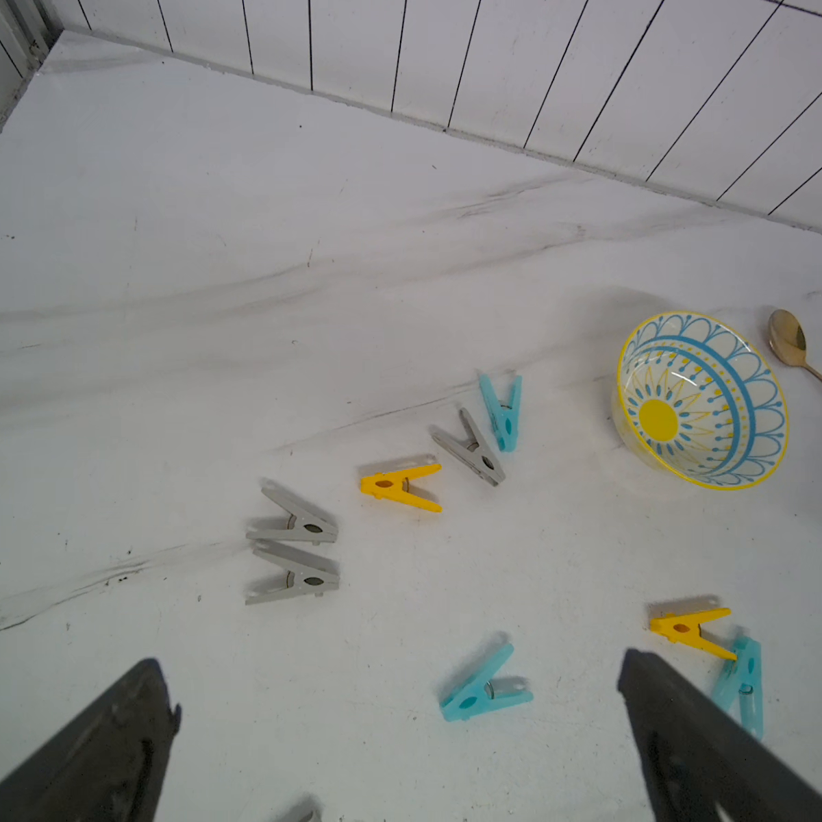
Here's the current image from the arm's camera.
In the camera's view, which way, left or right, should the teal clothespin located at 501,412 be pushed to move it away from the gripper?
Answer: Right.
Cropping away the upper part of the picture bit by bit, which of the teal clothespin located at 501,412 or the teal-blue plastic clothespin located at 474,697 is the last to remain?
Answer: The teal-blue plastic clothespin.
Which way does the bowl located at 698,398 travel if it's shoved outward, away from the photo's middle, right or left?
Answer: Right.
